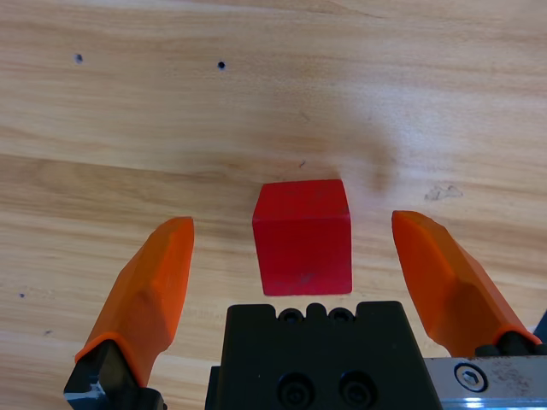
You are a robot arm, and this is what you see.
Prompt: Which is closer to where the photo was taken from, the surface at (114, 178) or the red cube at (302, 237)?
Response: The red cube at (302, 237) is nearer the lens.

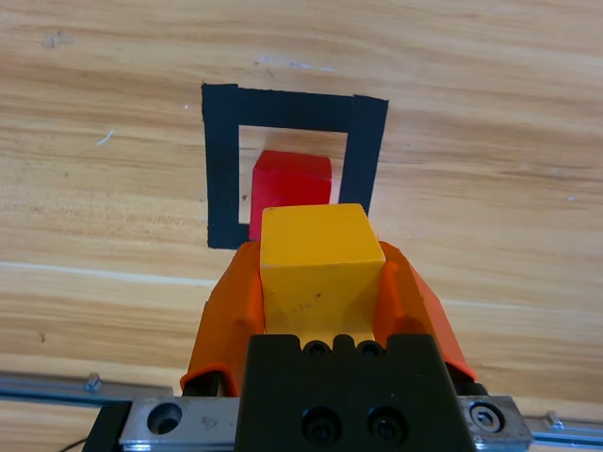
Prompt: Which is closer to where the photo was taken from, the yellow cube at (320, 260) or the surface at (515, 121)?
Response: The yellow cube at (320, 260) is nearer the lens.

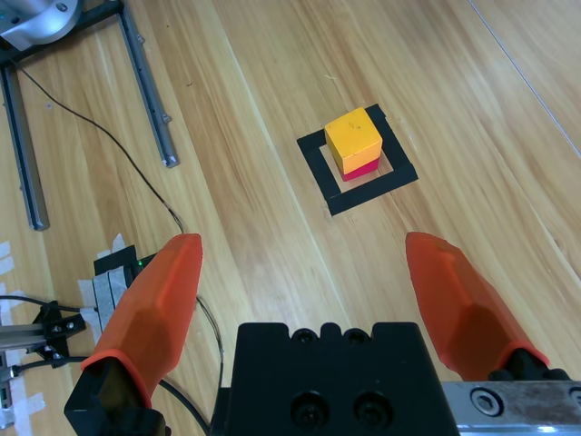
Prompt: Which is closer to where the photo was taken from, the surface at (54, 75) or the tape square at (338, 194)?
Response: The tape square at (338, 194) is nearer the lens.

